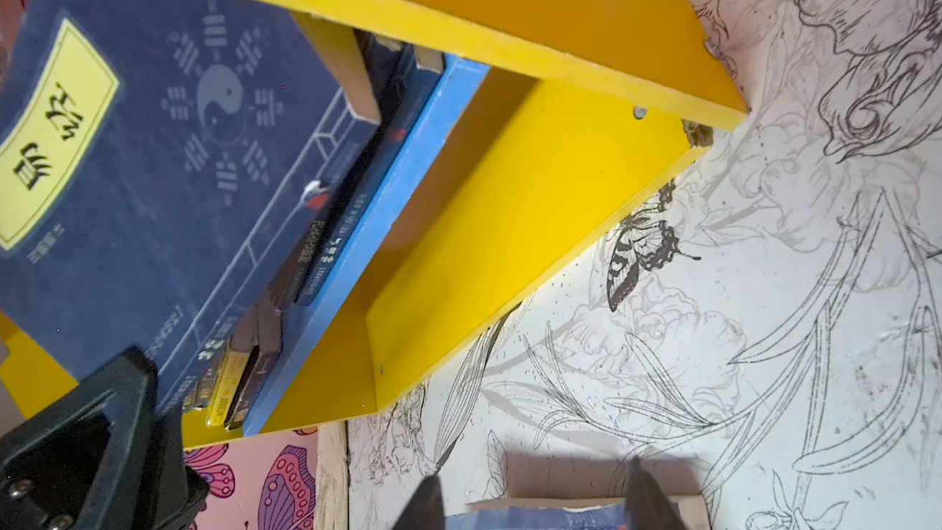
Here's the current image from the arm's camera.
<question>Placing a thin print of this photo face up on a lightbox and looking down, which side would the book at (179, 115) appear on: left or right?</question>
<answer>Left</answer>
<question>Would nudging the book a little to the right in the camera's view make the gap between the book and the gripper smaller or larger?</question>
<answer>Smaller</answer>
